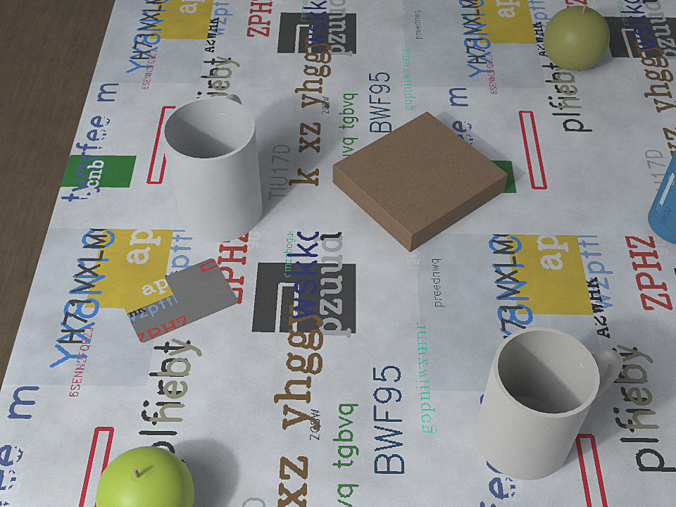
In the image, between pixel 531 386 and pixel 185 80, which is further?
pixel 185 80

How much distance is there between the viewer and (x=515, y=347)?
606mm

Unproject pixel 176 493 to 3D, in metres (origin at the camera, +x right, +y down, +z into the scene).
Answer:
(-0.105, 0.156, 0.565)

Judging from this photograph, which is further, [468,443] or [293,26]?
[293,26]

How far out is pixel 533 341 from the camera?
60.5cm

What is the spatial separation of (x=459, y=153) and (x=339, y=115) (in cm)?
13.8

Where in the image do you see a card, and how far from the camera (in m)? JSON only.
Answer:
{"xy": [177, 300], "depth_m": 0.723}

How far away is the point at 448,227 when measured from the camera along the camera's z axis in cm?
77.4

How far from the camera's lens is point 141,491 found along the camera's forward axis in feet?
1.83

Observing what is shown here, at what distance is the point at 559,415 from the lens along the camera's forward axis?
0.55m

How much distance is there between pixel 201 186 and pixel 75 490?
0.25m

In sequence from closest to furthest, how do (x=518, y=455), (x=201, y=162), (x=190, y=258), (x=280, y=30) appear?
(x=518, y=455) → (x=201, y=162) → (x=190, y=258) → (x=280, y=30)

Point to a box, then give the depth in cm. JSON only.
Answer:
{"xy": [419, 180], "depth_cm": 77.9}

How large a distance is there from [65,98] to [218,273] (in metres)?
1.61

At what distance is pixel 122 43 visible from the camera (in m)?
0.94

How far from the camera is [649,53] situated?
0.93 m

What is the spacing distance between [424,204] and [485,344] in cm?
13.8

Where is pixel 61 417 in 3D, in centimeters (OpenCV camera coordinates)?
(-20.8, 12.3, 65.5)

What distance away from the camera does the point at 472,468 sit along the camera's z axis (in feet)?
2.07
